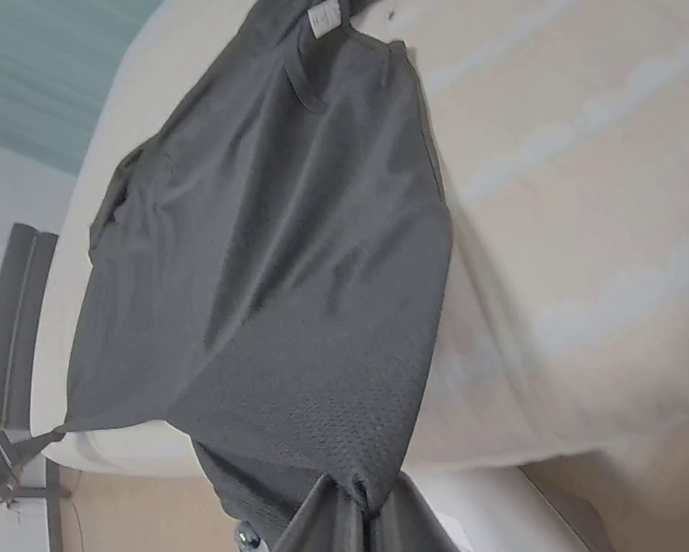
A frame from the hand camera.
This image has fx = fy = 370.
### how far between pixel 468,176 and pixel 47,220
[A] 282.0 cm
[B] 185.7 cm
[A] 282.0 cm

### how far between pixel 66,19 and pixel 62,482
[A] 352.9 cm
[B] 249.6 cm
[B] 249.6 cm

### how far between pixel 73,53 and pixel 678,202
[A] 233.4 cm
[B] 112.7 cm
[A] 233.4 cm

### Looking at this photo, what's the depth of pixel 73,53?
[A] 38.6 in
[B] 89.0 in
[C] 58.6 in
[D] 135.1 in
[C] 58.6 in

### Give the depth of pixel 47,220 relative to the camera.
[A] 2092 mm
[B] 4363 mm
[A] 2092 mm

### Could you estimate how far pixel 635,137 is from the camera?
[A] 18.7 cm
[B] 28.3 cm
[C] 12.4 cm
[C] 12.4 cm

